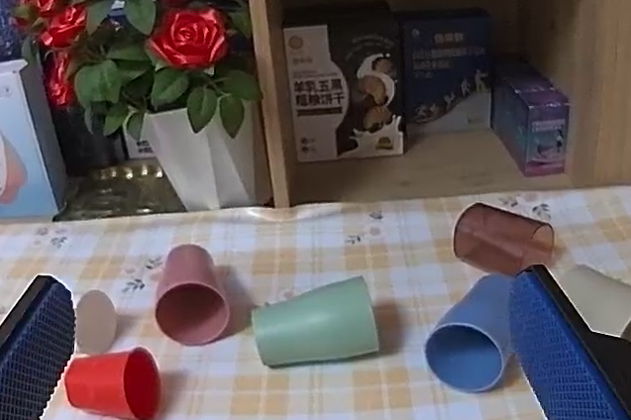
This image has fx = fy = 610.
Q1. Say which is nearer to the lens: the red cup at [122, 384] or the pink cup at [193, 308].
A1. red cup

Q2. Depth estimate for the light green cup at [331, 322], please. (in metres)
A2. 0.505

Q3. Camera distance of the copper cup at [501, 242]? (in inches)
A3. 23.3

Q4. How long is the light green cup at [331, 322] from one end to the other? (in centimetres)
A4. 10.5

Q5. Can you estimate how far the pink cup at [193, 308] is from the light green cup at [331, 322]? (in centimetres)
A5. 16.1

